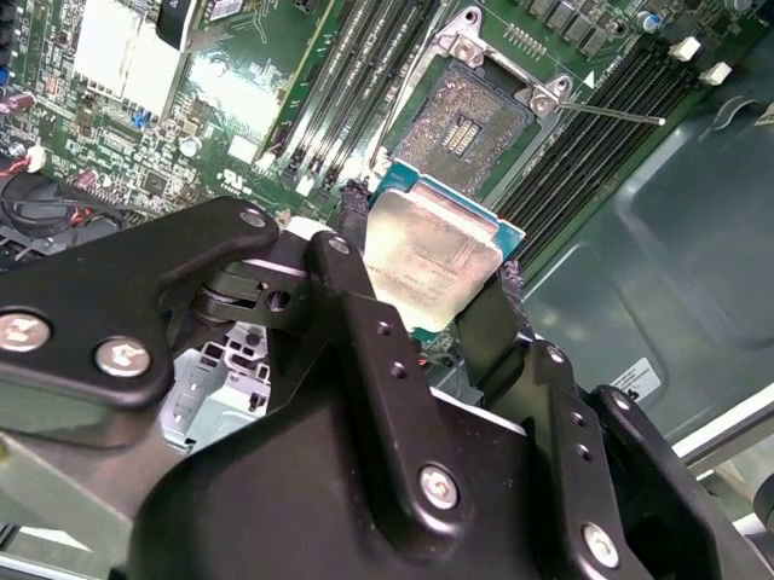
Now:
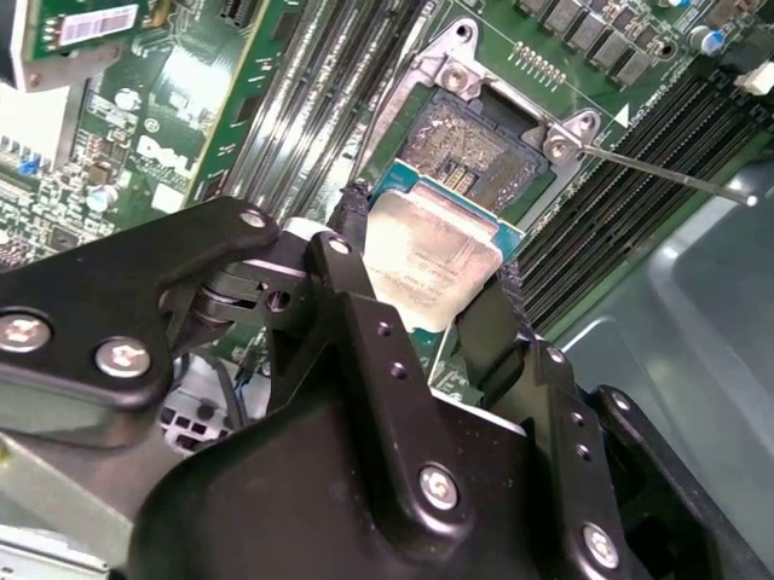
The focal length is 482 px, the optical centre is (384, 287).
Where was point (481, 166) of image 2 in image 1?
[484, 118]
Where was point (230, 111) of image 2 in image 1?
[303, 73]
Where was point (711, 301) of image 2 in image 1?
[657, 218]
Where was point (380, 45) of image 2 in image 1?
[409, 26]
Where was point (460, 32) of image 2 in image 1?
[468, 16]
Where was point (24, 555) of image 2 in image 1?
hidden
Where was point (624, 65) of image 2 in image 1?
[588, 40]
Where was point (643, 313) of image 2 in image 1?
[609, 235]
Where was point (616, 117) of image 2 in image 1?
[584, 80]
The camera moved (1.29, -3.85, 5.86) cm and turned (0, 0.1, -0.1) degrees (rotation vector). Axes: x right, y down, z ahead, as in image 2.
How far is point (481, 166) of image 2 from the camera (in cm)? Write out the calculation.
In image 1: (484, 118)
Lens distortion: small
Corrected for the turn = (484, 118) rotated by (0, -0.1, 0.1) degrees = (483, 118)
Disparity in y = 118 - 166 = -48 px
Pixels from centre = 118 - 287 = -169 px
Depth = (focal length · move down - pixels from centre · move ahead) / disparity = (482 · (-3.85) - (-169) · 5.86) / (-48) = (-1855.7 - (-990.34)) / (-48) = -865.36 / (-48) = 18.0 cm
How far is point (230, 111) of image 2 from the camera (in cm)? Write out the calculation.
In image 1: (303, 73)
Lens distortion: small
Corrected for the turn = (303, 73) rotated by (0, -0.1, 0.1) degrees = (303, 73)
Disparity in x = 303 - 230 = 73 px
Pixels from centre = 303 - 384 = -81 px
Depth = (focal length · move right - pixels from centre · move ahead) / disparity = (482 · 1.29 - (-81) · 5.86) / 73 = (621.78 - (-474.66)) / 73 = 1096.44 / 73 = 15.0 cm
